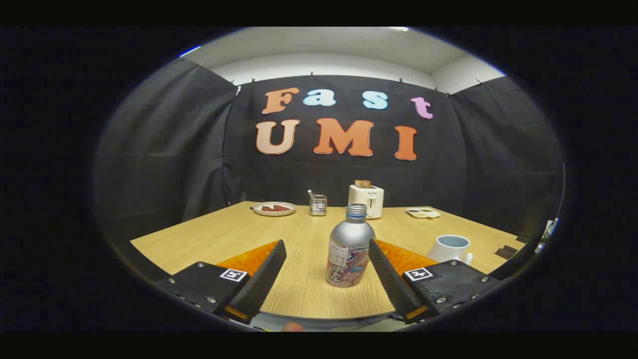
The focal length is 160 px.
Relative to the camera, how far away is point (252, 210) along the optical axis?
28.03 inches

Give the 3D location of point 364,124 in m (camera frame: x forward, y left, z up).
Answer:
(0.873, -0.245, 0.415)

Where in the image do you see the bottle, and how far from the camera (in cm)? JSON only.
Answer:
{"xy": [350, 249], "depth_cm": 19.1}

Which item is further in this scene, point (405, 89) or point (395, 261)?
point (405, 89)

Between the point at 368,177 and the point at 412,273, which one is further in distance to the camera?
the point at 368,177

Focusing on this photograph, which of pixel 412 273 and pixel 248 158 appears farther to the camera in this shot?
pixel 248 158

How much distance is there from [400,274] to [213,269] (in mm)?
117

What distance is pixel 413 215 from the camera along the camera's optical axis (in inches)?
25.38

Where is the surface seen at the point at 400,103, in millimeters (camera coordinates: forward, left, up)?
(834, -503, 610)

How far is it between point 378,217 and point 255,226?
1.616 feet

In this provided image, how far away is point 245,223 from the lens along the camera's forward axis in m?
0.521

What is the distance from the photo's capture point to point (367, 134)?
87.7 cm

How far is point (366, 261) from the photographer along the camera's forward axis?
205 millimetres

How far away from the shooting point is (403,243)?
38.7cm

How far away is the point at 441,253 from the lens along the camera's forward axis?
0.676 feet

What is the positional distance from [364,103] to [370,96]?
0.267 ft

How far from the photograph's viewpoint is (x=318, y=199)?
67.9 cm

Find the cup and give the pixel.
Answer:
[450, 248]

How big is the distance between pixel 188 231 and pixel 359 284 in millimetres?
499
